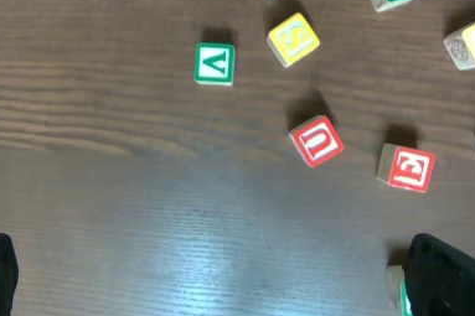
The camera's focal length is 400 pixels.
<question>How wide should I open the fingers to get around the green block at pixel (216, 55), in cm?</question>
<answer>3.0 cm.</answer>
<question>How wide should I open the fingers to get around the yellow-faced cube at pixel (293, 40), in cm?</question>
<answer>3.3 cm.</answer>
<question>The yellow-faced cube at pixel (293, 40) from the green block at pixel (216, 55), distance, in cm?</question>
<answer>6.1 cm.</answer>
